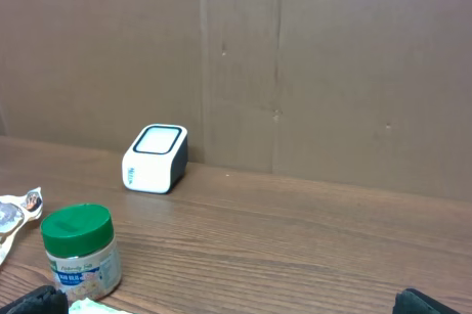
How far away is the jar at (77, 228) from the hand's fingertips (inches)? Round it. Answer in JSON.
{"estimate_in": 11}
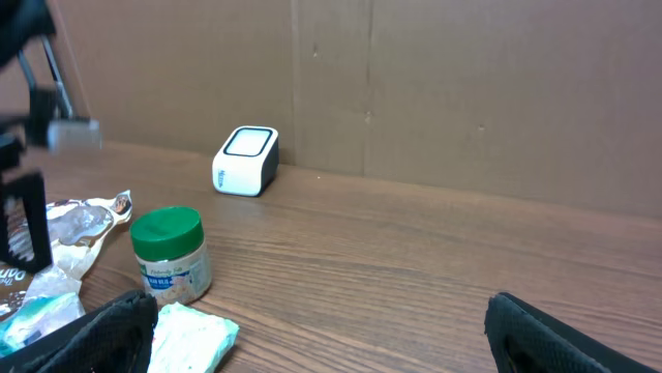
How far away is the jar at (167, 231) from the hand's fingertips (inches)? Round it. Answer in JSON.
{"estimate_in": 11}
